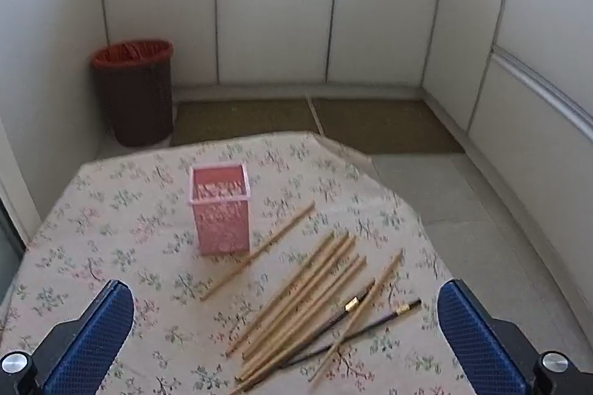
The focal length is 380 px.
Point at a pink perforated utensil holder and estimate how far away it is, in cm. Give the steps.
Pixel: (218, 228)
Opposite edges: (192, 209), (248, 209)
Size in the image = 248 - 192 = 56 px
Real size ≈ 7.5 cm
Distance from the camera = focal length * real size / size in the image = 380 * 7.5 / 56 = 50.9 cm
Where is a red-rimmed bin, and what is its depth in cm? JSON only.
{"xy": [133, 77], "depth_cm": 105.2}
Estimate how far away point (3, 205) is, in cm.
47.4
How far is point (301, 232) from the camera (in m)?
0.616
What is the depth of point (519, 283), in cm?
86.9
